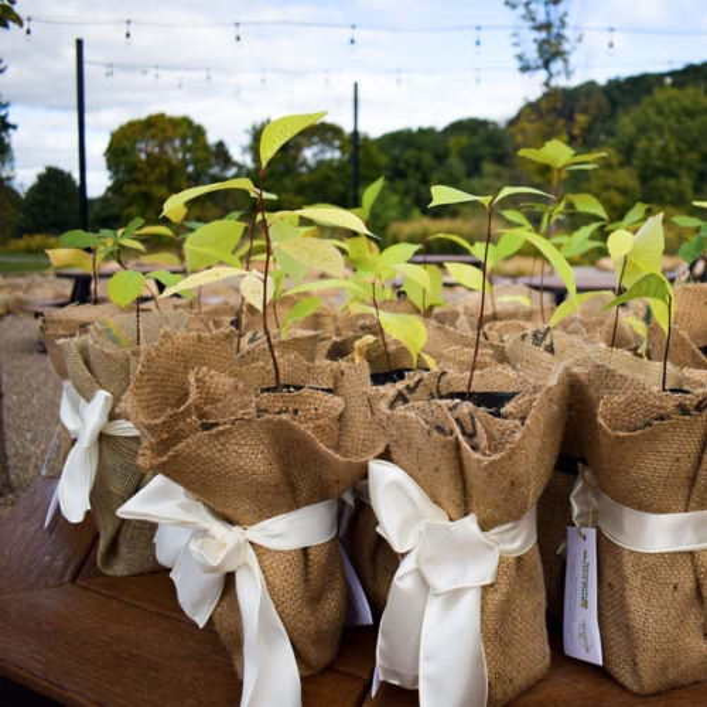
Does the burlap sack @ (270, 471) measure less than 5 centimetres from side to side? no
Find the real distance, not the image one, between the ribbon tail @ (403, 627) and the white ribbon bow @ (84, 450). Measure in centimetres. 30.9
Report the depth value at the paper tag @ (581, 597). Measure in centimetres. 71.4
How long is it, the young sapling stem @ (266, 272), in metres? 0.137
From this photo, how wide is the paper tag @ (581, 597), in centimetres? 2.0
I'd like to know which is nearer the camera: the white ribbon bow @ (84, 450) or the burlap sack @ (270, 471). burlap sack
